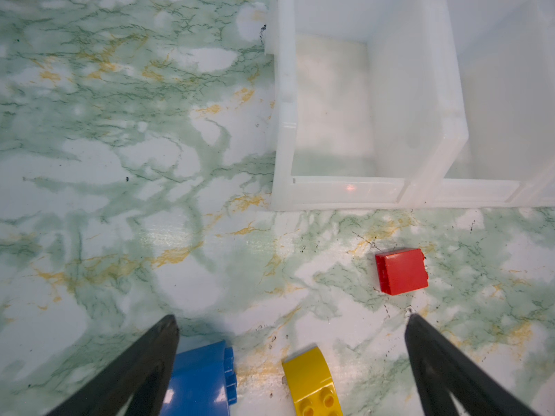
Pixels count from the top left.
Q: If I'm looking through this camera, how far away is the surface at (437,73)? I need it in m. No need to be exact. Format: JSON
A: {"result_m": 0.15}
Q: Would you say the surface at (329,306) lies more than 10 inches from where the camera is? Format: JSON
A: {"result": false}
